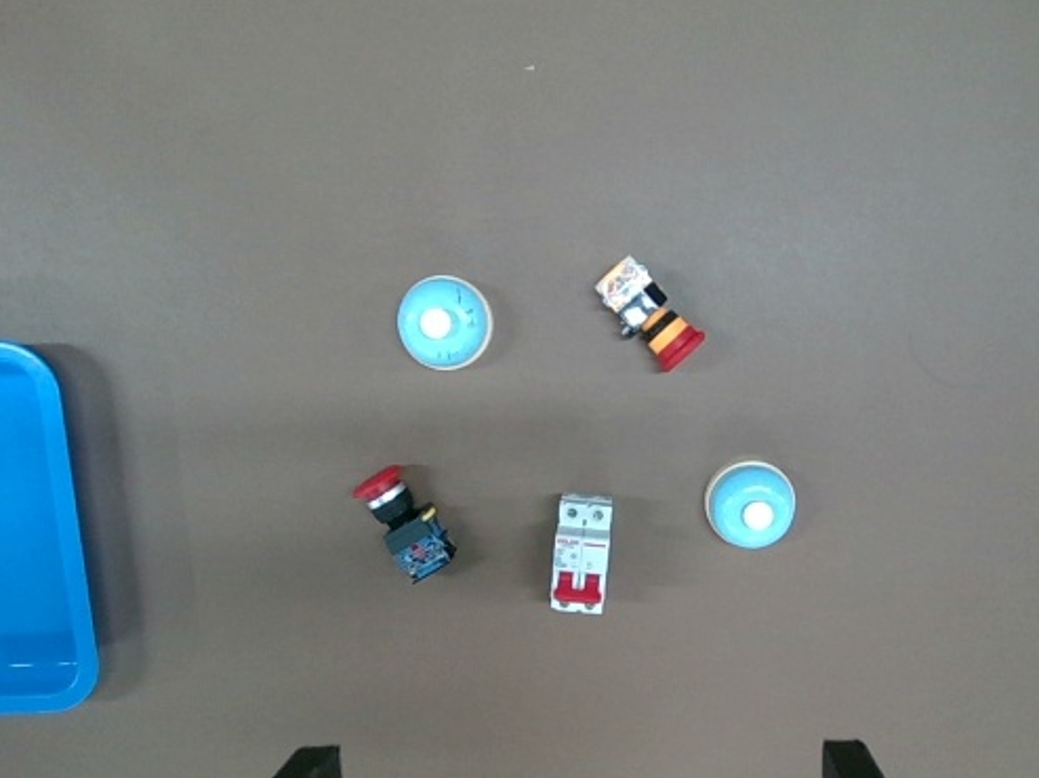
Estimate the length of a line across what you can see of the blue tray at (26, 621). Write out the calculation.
Actual size ~ 25.7 cm
Opposite edges: (28, 350), (28, 711)
Apparent size = 711 - 350 = 361 px
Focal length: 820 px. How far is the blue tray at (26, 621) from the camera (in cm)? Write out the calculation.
Depth = focal length * actual size / apparent size = 820 * 25.7 / 361 = 58.4 cm
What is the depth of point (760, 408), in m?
0.582
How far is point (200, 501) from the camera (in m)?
0.584
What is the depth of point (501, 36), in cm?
53.4
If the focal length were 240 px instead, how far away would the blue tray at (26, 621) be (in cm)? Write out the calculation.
Depth = focal length * actual size / apparent size = 240 * 25.7 / 361 = 17.1 cm
